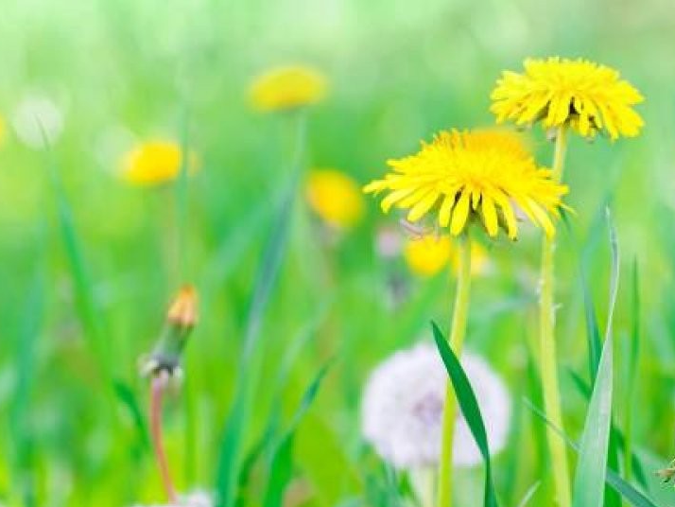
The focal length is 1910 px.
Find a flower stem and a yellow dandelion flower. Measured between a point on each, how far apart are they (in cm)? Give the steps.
Flower stem: at (550, 358), depth ≈ 43.6 cm
Yellow dandelion flower: at (473, 183), depth ≈ 41.4 cm
Difference in the image plane ≈ 4.2 cm
Depth difference = 43.6 - 41.4 = 2.2 cm
Total distance = √(difference in the image plane² + depth difference²) = √(4.2² + 2.2²) = 4.7 cm
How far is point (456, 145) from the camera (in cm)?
42.6
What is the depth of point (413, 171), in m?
0.419
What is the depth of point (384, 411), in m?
0.514
